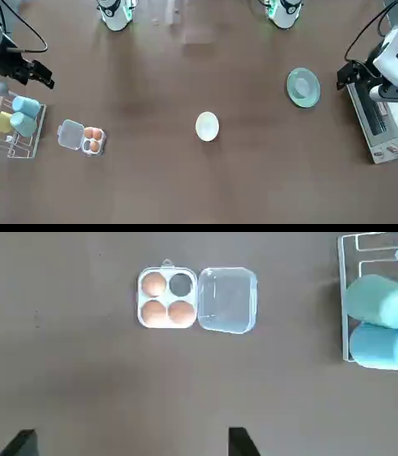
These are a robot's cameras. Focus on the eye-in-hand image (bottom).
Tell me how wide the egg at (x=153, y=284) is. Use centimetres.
I'd put it at 3.9 centimetres.
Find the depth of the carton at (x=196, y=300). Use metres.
Approximately 0.556 metres.
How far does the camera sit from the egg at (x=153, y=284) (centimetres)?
54.6 centimetres.
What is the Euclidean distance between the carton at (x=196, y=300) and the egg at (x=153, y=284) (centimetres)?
I get 7.8 centimetres.
